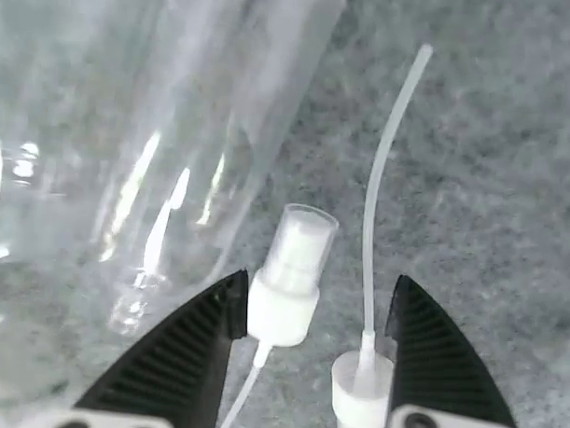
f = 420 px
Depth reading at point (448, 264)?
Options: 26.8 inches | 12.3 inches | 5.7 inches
5.7 inches
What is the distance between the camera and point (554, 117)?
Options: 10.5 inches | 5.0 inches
5.0 inches
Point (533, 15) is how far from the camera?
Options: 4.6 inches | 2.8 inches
4.6 inches
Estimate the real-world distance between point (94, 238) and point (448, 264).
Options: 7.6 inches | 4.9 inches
4.9 inches
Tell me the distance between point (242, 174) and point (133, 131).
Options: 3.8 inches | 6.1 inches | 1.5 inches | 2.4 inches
1.5 inches
